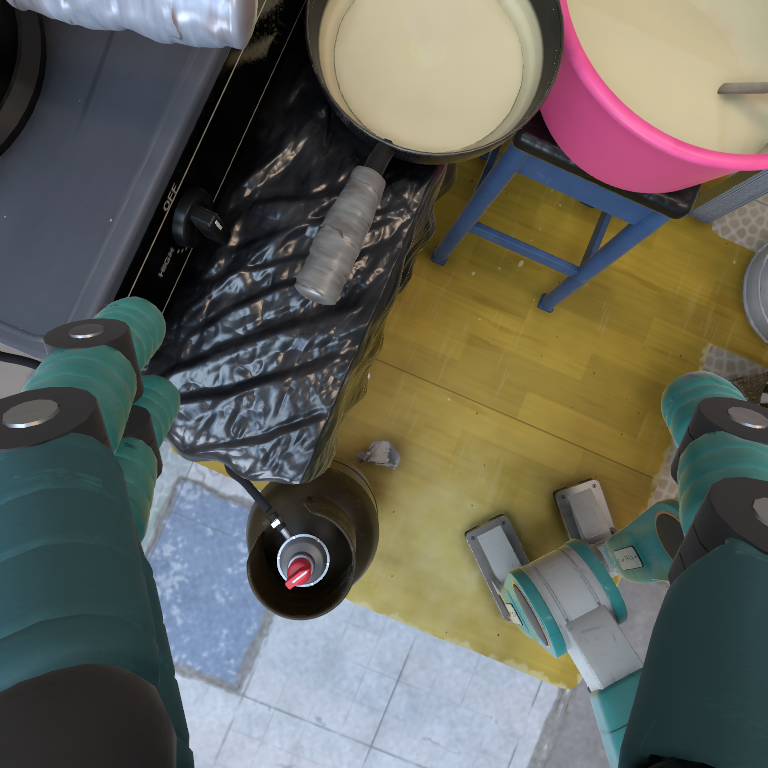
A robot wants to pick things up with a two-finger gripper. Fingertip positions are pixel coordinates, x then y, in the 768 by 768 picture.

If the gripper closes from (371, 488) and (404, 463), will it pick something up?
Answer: No

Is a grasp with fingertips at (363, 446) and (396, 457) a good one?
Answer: No

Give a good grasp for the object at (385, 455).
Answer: [[375, 469], [384, 435]]

